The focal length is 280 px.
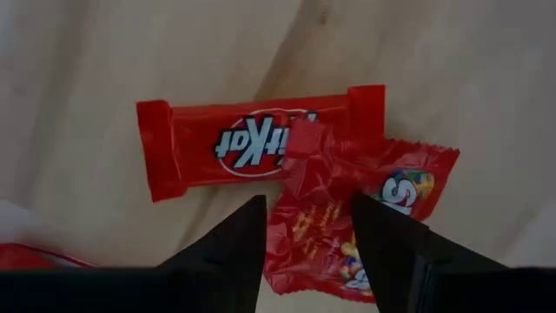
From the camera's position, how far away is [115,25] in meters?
0.106

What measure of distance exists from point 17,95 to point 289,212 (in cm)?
11.6

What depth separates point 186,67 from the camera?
11.0 cm

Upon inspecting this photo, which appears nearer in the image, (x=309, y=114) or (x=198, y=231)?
(x=309, y=114)

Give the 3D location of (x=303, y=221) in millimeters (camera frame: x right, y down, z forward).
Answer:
(9, 24, 109)

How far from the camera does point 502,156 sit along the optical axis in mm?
124

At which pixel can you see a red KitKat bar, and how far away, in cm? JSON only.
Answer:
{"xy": [243, 143], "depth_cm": 10.2}

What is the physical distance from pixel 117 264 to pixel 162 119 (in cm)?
7.5

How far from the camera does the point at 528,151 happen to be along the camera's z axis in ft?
0.407

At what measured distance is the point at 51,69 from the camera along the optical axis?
108 millimetres

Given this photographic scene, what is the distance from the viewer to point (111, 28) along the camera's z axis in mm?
106

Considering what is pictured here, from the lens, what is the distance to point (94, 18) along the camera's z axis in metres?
0.105

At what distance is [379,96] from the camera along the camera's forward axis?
103 mm

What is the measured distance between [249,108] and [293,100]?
1.6 cm

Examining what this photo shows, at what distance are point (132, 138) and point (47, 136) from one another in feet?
0.112

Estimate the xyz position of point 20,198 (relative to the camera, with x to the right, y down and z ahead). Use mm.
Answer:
(-110, 17, 118)

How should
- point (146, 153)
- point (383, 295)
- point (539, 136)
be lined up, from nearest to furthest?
point (383, 295) < point (146, 153) < point (539, 136)

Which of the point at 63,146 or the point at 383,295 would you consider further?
the point at 63,146
